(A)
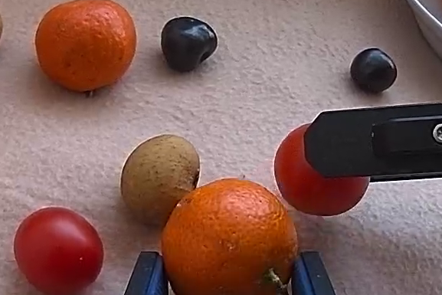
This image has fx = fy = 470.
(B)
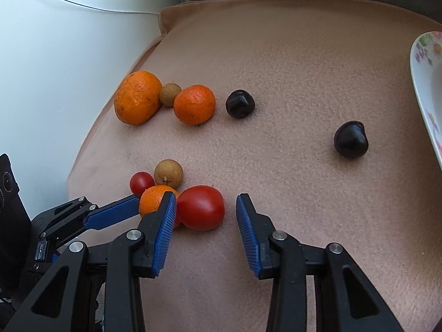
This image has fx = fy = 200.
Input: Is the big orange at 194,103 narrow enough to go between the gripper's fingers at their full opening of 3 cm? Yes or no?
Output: no
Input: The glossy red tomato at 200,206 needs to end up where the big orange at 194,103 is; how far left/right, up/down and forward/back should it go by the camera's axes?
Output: left by 0.6 cm, then up by 7.7 cm, then forward by 5.2 cm
